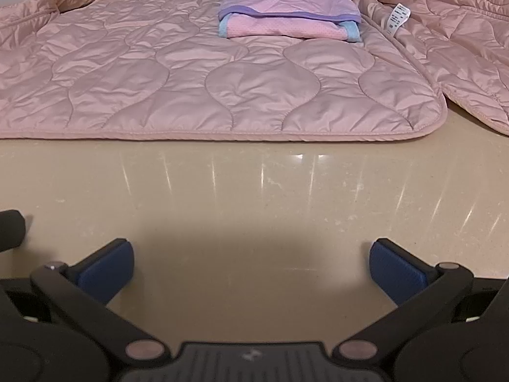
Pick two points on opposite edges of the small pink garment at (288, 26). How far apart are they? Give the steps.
True size: about 13.2 cm
Edges: (221, 25), (347, 28)
Size in the image = sqrt((347 - 221)^2 + (28 - 25)^2) = 126 px
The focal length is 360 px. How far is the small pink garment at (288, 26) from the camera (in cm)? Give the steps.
Distance = focal length * true size / size in the image = 360 * 13.2 / 126 = 37.7 cm
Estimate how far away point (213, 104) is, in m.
0.250
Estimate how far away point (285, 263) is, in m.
0.157
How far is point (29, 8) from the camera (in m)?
0.440
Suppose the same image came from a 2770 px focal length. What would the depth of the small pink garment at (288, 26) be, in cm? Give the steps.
Distance = focal length * true size / size in the image = 2770 * 13.2 / 126 = 290.2 cm
